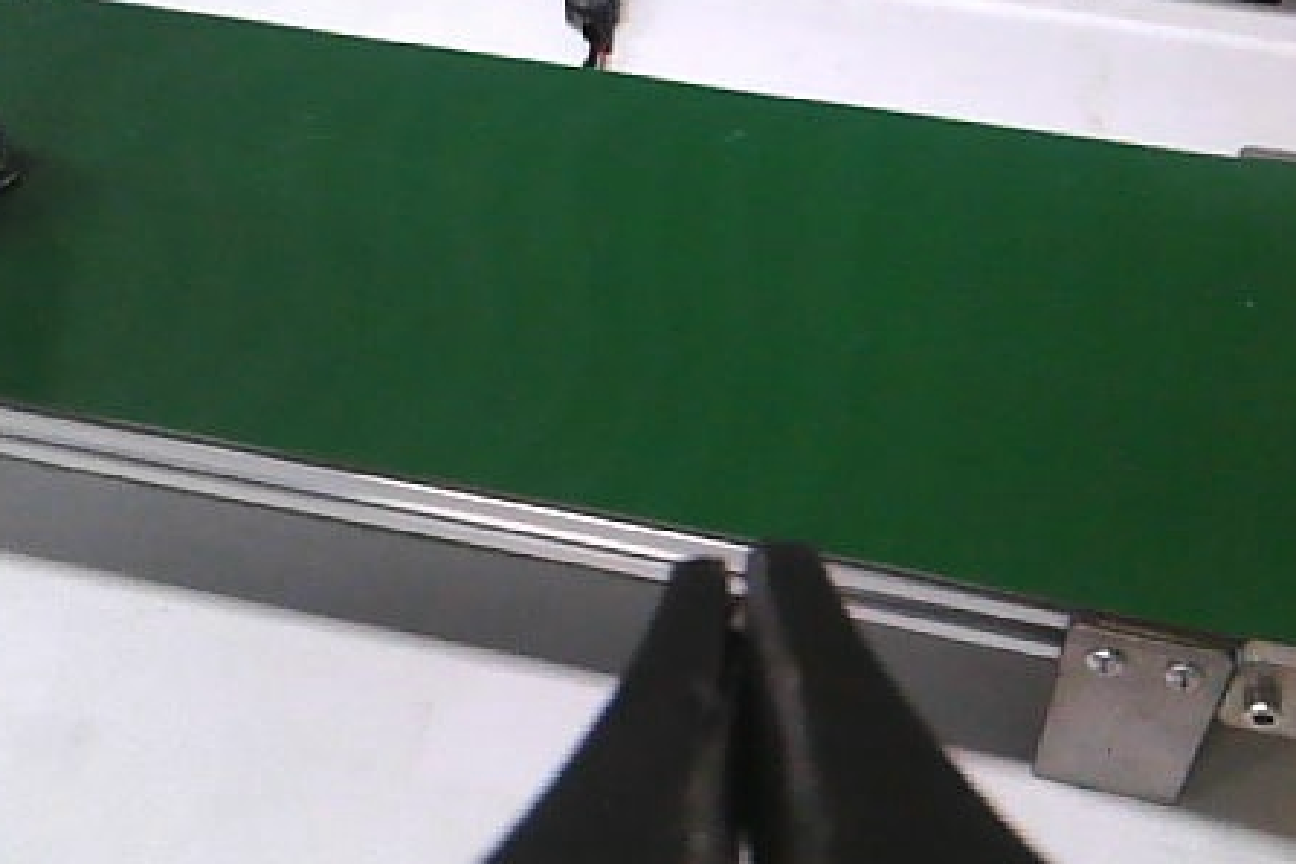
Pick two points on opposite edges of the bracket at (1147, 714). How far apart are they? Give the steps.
Actual size ≈ 3.2 cm
Opposite edges: (1053, 692), (1205, 729)
Size in the image = √((1205 − 1053)² + (729 − 692)²) = 156 px
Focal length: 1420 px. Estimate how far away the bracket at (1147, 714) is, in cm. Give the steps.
Depth = focal length × actual size ÷ size in the image = 1420 × 3.2 ÷ 156 = 29.1 cm
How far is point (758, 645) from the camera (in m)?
0.10
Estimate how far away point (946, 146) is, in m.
0.39
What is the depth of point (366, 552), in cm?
34.8
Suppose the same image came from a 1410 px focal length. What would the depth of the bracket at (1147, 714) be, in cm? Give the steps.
Depth = focal length × actual size ÷ size in the image = 1410 × 3.2 ÷ 156 = 28.9 cm
